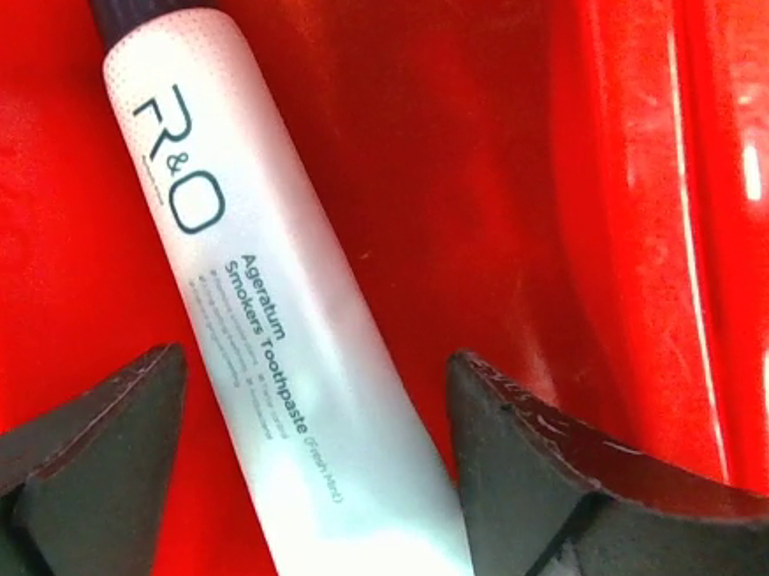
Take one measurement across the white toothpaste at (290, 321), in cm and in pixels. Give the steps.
Physical size ≈ 3.3 cm
Opposite edges: (201, 353), (360, 297)
Size in pixels = √((360 − 201)² + (353 − 297)²) = 169 px
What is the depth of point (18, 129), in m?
0.14
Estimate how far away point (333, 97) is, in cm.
16.4
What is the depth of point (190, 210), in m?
0.13
